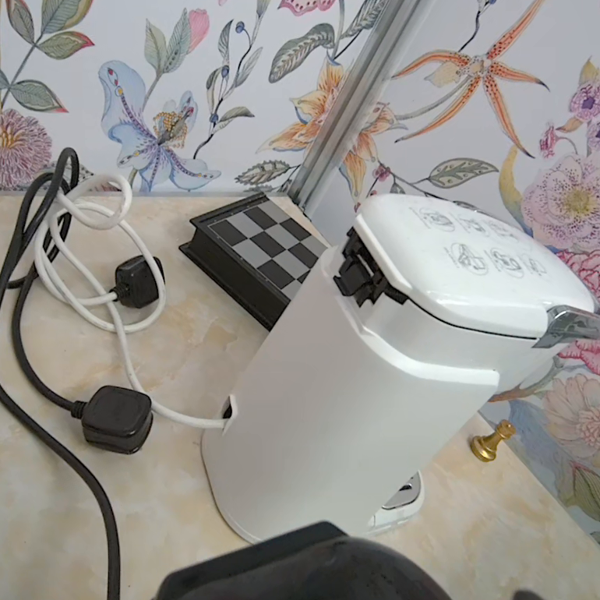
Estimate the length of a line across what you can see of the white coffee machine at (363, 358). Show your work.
True size ~ 13.2 cm
Edges: (299, 290), (444, 444)
Size in the image = sqrt((444 - 299)**2 + (444 - 290)**2) = 212 px
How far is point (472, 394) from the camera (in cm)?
31.0
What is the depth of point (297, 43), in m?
0.661
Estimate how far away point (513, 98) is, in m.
0.638
